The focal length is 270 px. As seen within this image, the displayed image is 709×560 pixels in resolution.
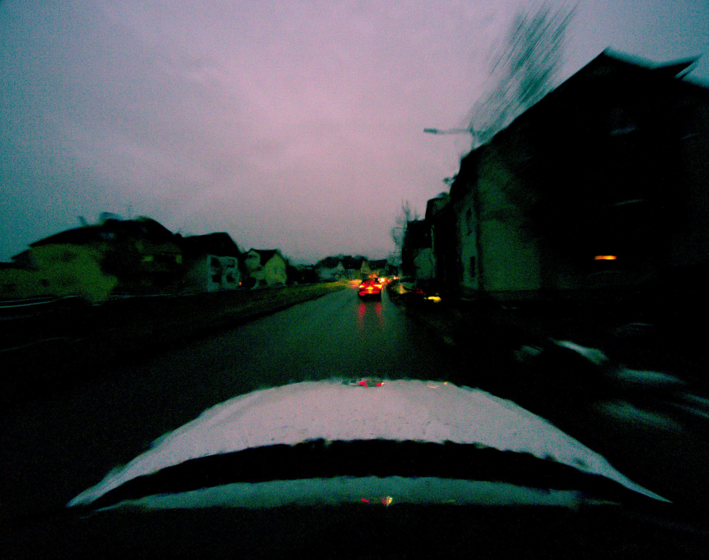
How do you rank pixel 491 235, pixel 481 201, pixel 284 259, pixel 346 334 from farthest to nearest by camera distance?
pixel 284 259
pixel 491 235
pixel 346 334
pixel 481 201

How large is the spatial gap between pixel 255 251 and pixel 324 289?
112ft

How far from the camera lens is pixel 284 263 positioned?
6654cm

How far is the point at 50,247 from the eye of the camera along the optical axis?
30273 mm

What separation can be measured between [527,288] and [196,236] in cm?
5025

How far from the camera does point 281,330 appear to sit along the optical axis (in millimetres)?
7895

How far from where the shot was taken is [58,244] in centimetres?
2987

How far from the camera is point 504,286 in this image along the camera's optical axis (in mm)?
12574

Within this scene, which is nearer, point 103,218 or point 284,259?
point 103,218

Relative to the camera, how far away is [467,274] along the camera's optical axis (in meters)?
17.7

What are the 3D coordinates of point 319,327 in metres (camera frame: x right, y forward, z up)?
(-1.30, 8.64, -1.57)

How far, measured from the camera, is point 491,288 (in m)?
12.7

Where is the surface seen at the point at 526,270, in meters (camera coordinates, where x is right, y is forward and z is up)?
(7.81, 12.38, 0.38)

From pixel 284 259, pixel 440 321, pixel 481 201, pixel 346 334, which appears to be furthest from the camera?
pixel 284 259

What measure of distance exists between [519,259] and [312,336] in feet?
34.4

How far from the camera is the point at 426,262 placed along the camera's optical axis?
37762 millimetres

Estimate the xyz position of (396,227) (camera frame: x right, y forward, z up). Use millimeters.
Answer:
(2532, 17973, 3415)

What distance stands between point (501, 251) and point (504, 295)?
6.80 ft

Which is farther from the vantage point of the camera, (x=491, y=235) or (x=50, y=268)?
(x=50, y=268)

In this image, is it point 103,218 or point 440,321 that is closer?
point 440,321

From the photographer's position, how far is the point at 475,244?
47.4 feet

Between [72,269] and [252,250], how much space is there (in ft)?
100

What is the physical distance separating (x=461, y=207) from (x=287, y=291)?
50.2 feet
